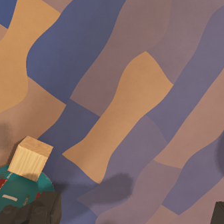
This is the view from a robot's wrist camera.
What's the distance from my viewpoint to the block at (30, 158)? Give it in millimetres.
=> 154 mm
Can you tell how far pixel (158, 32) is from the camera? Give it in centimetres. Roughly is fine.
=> 17 cm
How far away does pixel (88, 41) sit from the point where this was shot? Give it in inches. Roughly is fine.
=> 7 in
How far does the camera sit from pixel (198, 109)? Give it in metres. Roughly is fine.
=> 0.19 m
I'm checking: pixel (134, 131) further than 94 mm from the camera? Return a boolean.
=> true
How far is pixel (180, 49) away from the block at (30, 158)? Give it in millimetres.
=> 164 mm
